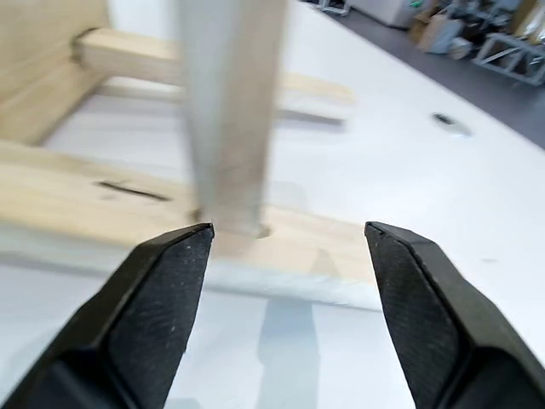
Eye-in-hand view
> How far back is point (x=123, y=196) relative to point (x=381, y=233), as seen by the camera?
2.3 centimetres.
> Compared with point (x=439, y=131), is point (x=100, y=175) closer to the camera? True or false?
True.
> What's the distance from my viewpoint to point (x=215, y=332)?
11.5 centimetres.
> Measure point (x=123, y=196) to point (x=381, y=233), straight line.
10.6 centimetres.
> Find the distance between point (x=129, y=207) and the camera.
10.9 centimetres.
